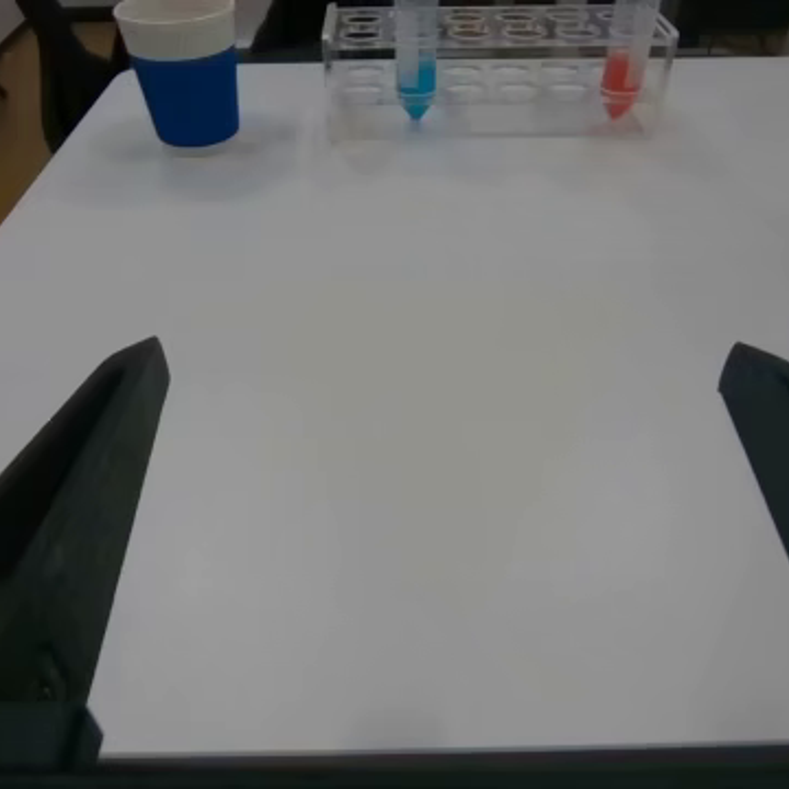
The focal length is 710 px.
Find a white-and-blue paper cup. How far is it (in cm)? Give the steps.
Pixel: (178, 31)
Edges: (139, 75), (235, 71)
Apparent size = sqrt((235 - 139)^2 + (75 - 71)^2) = 96 px
Physical size ≈ 6.2 cm
Distance from the camera = focal length * physical size / apparent size = 710 * 6.2 / 96 = 45.9 cm
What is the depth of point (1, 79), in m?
2.602
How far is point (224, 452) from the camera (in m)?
0.299
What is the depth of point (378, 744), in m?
0.212
